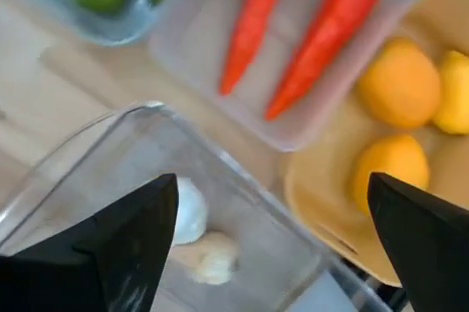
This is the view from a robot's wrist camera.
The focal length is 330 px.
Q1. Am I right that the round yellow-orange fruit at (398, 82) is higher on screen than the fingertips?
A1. Yes.

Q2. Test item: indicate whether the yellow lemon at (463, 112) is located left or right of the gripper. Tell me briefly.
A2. From what I can see, right.

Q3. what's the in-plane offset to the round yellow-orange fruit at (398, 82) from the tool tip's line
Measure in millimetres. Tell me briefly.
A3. Jog 105 mm right and 5 mm up.

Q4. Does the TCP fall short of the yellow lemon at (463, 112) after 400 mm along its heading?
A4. No.

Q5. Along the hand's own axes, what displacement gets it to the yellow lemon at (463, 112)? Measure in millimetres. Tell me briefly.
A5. You'd move 167 mm right, 21 mm down and 157 mm forward.

